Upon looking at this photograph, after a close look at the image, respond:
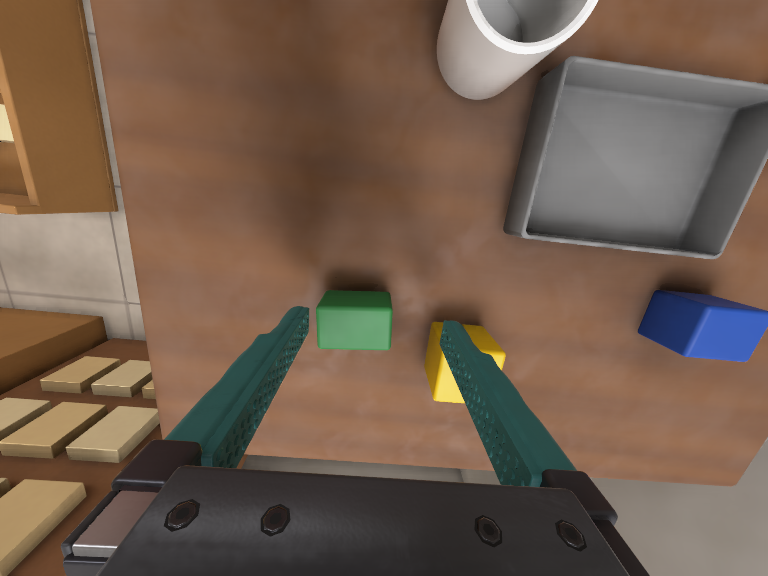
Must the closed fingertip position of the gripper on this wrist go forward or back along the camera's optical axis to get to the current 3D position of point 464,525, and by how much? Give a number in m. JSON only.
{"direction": "back", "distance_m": 0.118}

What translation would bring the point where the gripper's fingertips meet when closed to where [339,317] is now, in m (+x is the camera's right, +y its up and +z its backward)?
(-0.025, 0.004, -0.016)

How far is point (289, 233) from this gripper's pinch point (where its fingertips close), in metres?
0.10

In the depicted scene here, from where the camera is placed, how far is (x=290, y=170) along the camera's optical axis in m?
0.19

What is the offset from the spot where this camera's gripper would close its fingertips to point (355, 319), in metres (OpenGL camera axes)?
(-0.014, 0.002, -0.017)

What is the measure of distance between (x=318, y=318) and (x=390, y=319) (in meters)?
0.05

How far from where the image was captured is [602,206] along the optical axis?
198 mm

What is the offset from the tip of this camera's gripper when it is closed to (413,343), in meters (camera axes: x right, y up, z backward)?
(0.030, -0.024, -0.066)

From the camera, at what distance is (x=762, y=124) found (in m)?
0.17

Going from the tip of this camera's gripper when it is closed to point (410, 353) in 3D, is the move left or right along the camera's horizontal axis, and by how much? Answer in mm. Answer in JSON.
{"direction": "right", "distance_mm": 28}

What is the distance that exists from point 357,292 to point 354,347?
1.72 inches

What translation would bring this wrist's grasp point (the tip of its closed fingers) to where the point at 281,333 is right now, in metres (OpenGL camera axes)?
(-0.043, 0.002, 0.040)

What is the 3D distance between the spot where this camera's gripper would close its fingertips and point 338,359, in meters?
0.09

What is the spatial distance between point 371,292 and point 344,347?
48mm

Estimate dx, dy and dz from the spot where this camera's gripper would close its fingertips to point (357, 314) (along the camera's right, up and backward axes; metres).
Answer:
(-0.013, 0.006, -0.016)

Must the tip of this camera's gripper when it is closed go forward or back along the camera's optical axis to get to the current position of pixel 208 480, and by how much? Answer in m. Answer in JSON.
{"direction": "back", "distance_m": 0.116}

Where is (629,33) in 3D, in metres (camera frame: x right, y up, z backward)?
(0.154, 0.160, -0.170)

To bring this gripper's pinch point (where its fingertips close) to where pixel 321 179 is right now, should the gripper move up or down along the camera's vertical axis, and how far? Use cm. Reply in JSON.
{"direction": "up", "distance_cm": 10.0}

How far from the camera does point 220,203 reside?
19.6 cm

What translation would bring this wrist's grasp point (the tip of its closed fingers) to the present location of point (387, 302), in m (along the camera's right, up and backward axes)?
(0.007, 0.013, -0.025)
